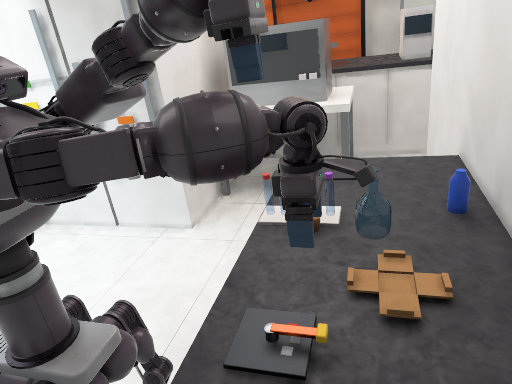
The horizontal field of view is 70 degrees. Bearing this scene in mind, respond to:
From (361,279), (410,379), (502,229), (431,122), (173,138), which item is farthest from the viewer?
(431,122)

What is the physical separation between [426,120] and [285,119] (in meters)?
3.515

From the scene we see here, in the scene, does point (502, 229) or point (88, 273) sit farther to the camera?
point (88, 273)

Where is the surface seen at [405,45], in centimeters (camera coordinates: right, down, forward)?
(143.5, -140.7, 353.0)

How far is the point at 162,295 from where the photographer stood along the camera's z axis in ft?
7.080

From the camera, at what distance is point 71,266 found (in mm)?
2583

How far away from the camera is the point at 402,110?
3595 millimetres

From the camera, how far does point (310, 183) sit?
53.2 centimetres

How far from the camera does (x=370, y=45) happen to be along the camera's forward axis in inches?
175.58

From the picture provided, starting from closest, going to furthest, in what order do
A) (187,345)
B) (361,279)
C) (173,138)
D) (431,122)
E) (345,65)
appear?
(173,138), (361,279), (187,345), (431,122), (345,65)

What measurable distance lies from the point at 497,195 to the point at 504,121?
8.48 inches

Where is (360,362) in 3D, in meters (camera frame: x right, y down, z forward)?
(0.194, 0.317, 0.684)

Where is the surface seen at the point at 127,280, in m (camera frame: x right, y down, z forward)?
(-0.818, 0.564, 2.342)

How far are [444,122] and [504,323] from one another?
1.351 m

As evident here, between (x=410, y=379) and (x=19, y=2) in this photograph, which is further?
(x=19, y=2)

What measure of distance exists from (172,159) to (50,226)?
10.754 feet

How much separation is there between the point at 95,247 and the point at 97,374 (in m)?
1.935

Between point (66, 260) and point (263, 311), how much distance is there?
2322mm

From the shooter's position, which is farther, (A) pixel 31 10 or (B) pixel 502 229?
(A) pixel 31 10

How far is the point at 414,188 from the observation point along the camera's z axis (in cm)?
131.4

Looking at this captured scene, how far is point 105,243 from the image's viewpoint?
2.828m

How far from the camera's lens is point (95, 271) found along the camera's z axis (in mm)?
2485

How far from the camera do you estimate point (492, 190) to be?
1126 millimetres
